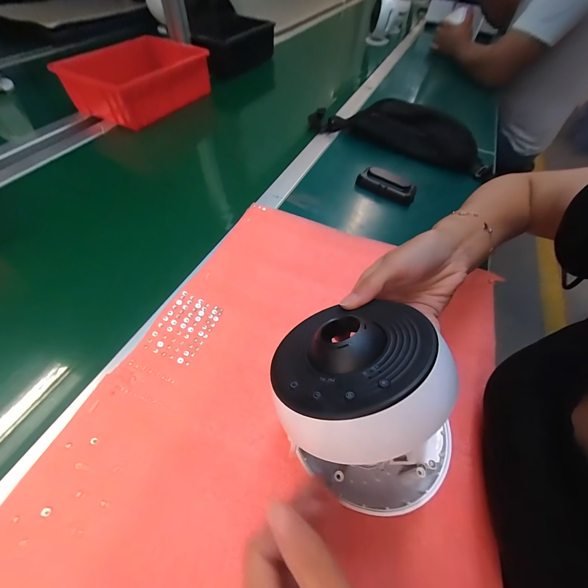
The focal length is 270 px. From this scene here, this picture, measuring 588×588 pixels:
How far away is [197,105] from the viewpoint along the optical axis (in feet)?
2.53

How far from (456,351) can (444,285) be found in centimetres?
16.1

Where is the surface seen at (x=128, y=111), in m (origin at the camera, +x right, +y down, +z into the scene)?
(-0.359, -0.396, 0.577)

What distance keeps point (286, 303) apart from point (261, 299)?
0.03 m

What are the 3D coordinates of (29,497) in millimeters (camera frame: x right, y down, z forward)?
(-217, 167, 218)

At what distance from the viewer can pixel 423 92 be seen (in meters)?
0.81

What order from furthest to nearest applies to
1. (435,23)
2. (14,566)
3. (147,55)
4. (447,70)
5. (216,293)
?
(435,23)
(447,70)
(147,55)
(216,293)
(14,566)

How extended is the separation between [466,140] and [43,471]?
77.8 cm

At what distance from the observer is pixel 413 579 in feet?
0.67

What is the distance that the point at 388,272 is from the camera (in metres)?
0.20

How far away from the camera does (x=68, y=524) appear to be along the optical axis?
21.1 cm

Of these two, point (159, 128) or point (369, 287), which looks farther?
point (159, 128)

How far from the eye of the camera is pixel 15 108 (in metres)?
0.72

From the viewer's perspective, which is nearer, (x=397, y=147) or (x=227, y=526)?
(x=227, y=526)

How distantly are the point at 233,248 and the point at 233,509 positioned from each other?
0.29 meters

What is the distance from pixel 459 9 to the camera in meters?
0.78

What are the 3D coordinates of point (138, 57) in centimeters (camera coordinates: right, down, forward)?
(-40.7, -61.9, 69.7)

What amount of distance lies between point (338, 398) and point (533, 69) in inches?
44.23

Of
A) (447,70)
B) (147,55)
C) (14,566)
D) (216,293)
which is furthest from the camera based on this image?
(447,70)

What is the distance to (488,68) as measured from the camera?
0.74 metres

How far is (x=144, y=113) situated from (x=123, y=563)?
743 millimetres

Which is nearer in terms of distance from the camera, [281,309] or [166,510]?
[166,510]

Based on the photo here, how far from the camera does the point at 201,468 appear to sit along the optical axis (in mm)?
238
